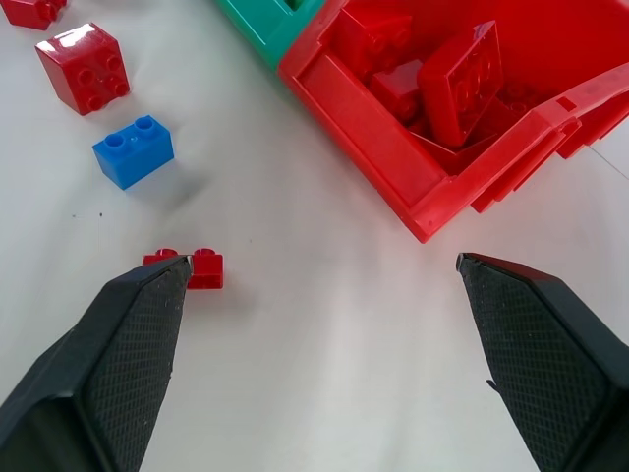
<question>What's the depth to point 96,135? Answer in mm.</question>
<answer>The depth is 213 mm.</answer>
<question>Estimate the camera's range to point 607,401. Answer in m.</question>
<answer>That's 0.057 m.</answer>
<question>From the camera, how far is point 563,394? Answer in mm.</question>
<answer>Depth: 64 mm.</answer>
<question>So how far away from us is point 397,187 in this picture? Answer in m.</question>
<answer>Around 0.181 m.</answer>
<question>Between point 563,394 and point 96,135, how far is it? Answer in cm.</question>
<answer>Around 23.3 cm.</answer>
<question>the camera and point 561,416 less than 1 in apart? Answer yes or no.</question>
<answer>No.</answer>
